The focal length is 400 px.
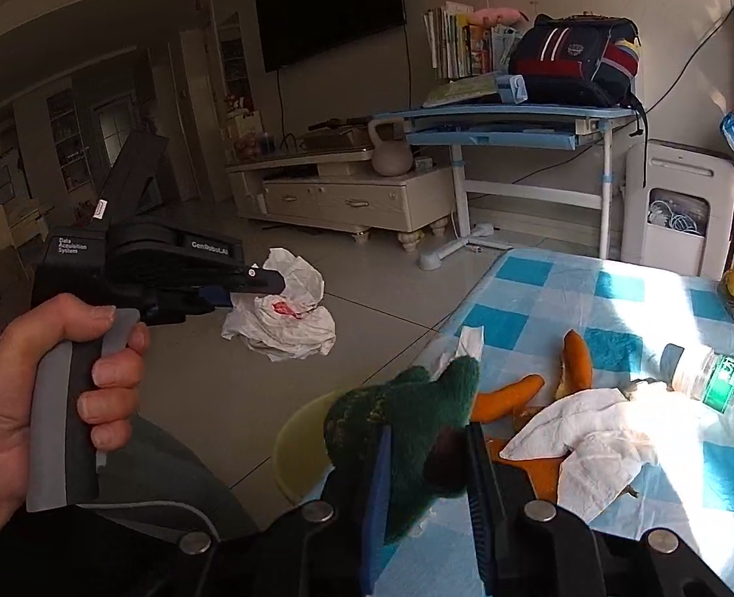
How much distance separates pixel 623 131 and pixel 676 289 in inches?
36.58

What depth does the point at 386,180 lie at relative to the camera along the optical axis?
152.8 centimetres

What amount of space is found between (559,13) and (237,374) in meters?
1.612

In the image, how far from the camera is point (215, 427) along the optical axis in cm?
94.0

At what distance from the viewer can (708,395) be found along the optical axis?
0.186 m

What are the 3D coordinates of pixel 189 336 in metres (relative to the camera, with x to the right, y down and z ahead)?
(-0.676, 0.127, 1.407)

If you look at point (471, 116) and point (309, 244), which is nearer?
point (471, 116)

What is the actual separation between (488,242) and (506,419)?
1.371 m

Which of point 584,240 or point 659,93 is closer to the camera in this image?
point 659,93

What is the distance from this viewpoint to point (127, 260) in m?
0.171

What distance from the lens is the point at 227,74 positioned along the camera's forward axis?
280.3cm

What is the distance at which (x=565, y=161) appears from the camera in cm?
129.5

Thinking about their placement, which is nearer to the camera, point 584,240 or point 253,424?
point 253,424

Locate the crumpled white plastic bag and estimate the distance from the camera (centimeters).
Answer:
(282, 308), 28.6 centimeters

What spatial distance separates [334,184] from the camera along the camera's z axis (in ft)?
5.788

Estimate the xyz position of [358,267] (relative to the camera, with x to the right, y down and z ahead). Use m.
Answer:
(-0.033, -0.122, 1.595)

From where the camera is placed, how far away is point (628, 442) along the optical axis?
19.8 centimetres

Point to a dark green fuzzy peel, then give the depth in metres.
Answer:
[409,422], 0.123 metres

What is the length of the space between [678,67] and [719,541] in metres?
1.386
